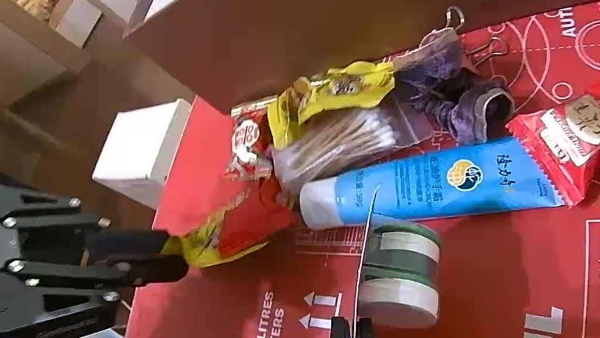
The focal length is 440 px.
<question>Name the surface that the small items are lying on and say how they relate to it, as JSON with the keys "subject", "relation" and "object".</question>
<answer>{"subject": "small items", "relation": "on", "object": "red printed mat"}</answer>
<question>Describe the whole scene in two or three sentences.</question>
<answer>A blue tube with a white cap lies among red and yellow packets, a bag of cotton swabs, a dark purple scrunchie-like item and a green and white cylindrical object. They are spread over a red surface with white printing, beside a brown box-like object. A black mechanical gripper reaches in from the left, and a white box is visible beyond the edge of the red surface.</answer>
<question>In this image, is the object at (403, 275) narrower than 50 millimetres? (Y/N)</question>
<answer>Y</answer>
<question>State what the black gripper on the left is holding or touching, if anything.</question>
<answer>A red and yellow packet, it appears</answer>
